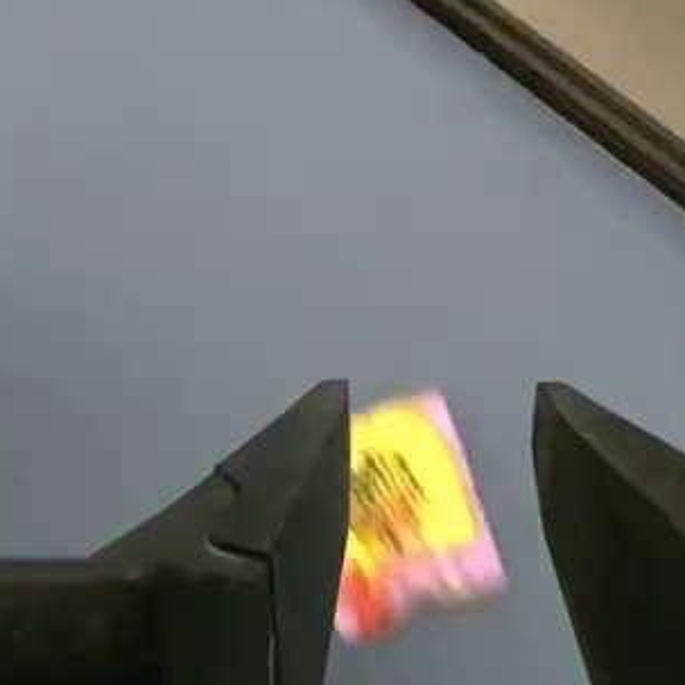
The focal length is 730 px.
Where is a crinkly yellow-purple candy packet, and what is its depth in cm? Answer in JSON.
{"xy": [423, 559], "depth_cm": 30.9}
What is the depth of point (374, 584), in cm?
30.8
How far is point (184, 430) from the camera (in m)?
0.33
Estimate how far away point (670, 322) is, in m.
0.35
